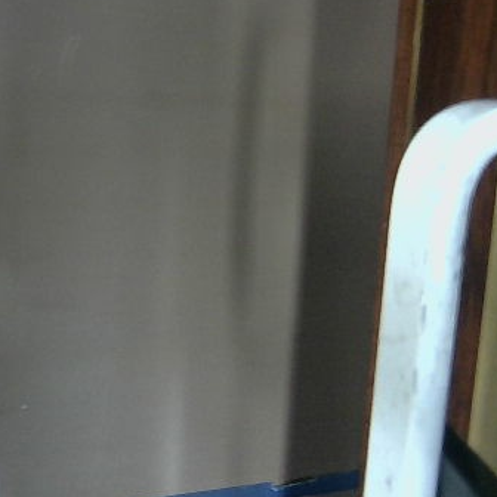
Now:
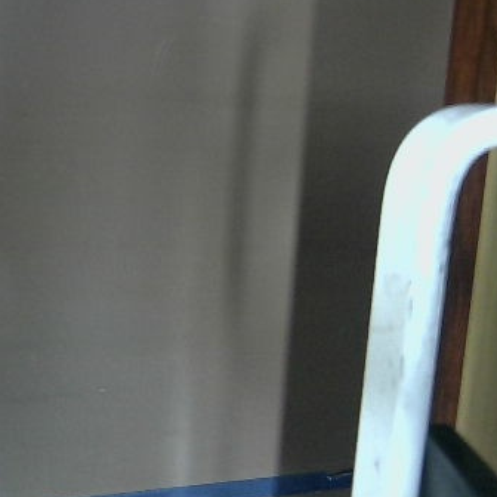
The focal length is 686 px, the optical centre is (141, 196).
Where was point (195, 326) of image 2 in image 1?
[120, 334]
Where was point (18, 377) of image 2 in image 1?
out of view
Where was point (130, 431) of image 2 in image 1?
[55, 445]
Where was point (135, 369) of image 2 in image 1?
[57, 381]
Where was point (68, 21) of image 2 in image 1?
out of view
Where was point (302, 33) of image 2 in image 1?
[220, 23]
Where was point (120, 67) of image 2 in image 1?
[23, 67]
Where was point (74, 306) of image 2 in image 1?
out of view
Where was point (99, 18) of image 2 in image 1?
out of view
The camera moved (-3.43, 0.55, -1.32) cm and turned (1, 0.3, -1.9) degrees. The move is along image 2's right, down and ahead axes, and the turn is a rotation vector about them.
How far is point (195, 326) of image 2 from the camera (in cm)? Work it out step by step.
Match in image 1: (120, 334)
Lens distortion: small
With the camera's turn undone = (120, 334) rotated by (-1, -0.3, 1.9) degrees = (112, 346)
Parallax in x = 112 − 195 = -83 px
Pixels from centre = 112 − 141 = -29 px
Depth = (focal length × move right − pixels from centre × move ahead) ÷ parallax = (686 × (-3.43) − (-29) × (-1.32)) ÷ (-83) = (-2352.98 − 38.28) ÷ (-83) = -2391.26 ÷ (-83) = 28.8 cm
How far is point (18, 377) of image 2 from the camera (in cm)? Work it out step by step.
Match in image 1: out of view, so can't triangulate
Estimated depth ≈ 26.7 cm
